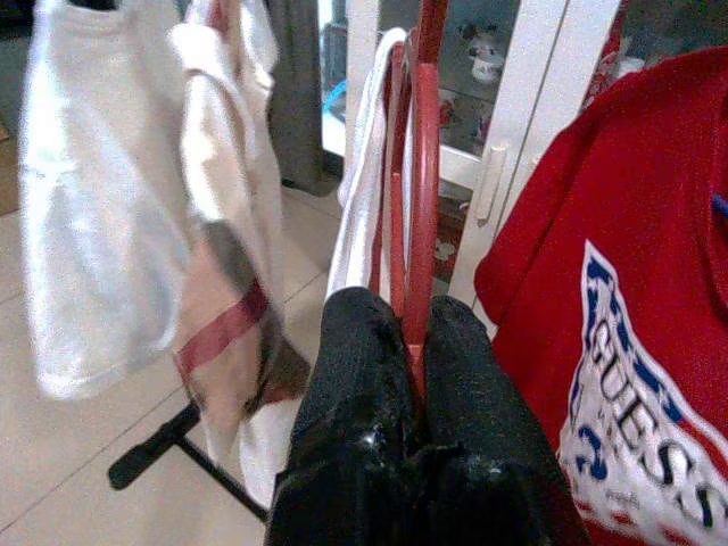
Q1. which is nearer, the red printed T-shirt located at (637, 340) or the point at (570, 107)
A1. The red printed T-shirt located at (637, 340)

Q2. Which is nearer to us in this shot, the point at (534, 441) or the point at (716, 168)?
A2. The point at (534, 441)

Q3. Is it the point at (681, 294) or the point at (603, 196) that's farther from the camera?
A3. The point at (603, 196)

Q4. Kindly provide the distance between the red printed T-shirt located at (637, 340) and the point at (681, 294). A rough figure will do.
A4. 0.05 metres

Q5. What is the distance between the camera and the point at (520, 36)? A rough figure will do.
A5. 0.65 metres

